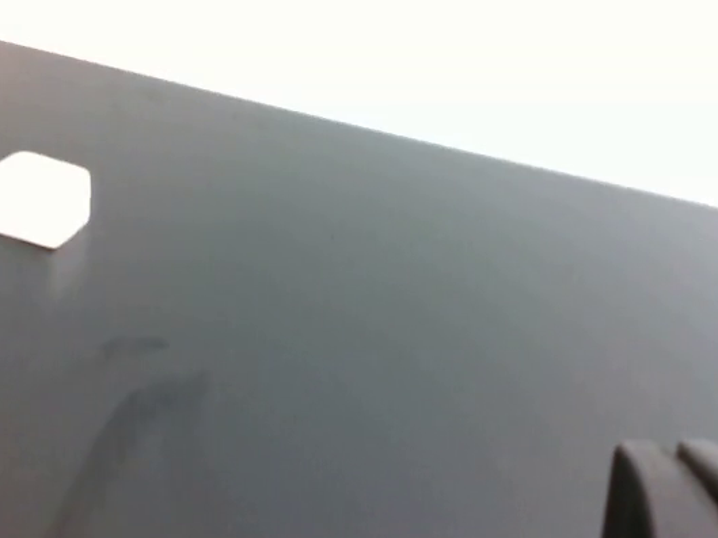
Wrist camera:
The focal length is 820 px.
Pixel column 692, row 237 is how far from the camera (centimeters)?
~44.0 centimeters
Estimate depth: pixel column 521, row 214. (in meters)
~0.420 meters
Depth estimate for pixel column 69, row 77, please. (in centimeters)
~44.1 centimeters
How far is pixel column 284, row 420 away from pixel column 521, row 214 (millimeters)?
~207 millimeters
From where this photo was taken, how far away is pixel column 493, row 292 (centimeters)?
~35.2 centimeters
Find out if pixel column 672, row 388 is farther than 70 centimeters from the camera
no
